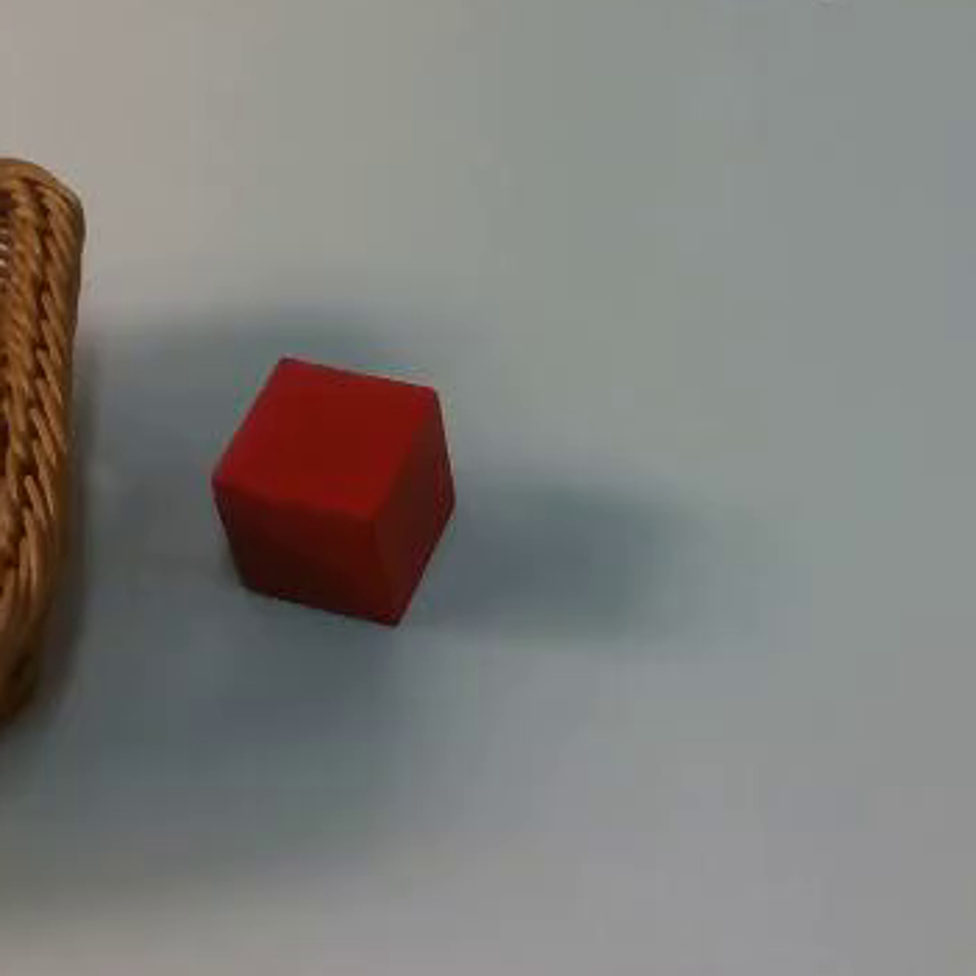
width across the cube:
7.2 cm
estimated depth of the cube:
45.6 cm
